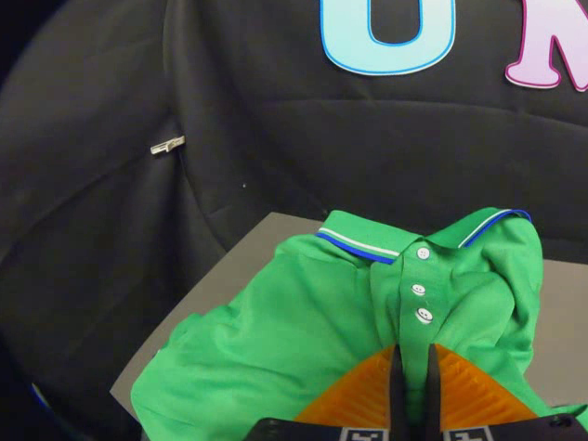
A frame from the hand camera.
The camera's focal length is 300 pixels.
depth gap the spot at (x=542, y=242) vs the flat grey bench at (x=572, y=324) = 18 inches
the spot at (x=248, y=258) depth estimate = 13 inches
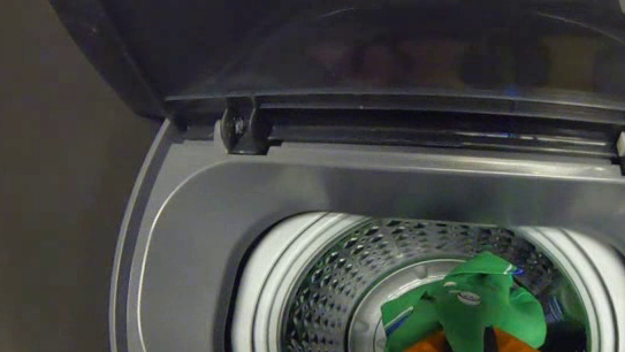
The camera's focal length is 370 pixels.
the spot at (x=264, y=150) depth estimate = 8 inches
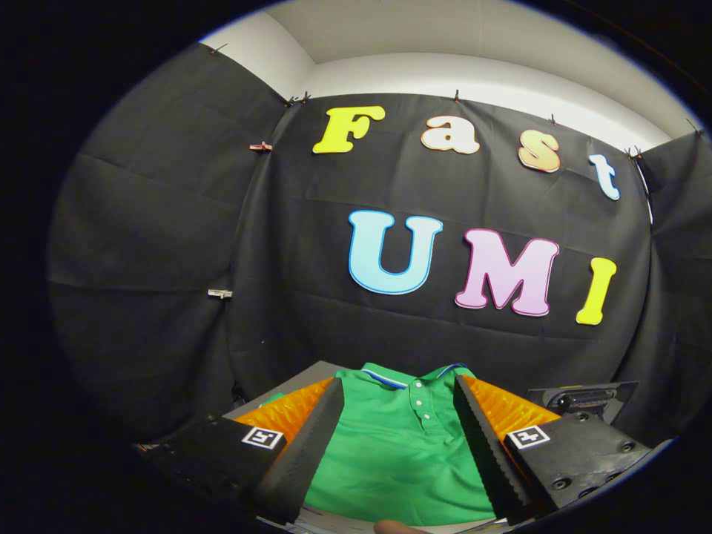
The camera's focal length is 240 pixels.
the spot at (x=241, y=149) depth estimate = 34 inches
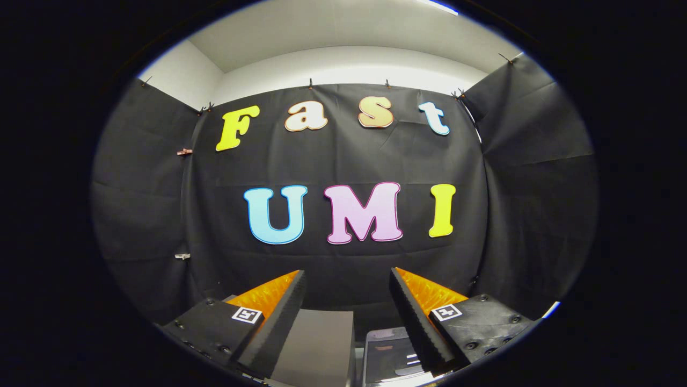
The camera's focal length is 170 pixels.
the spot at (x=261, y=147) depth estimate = 34 inches
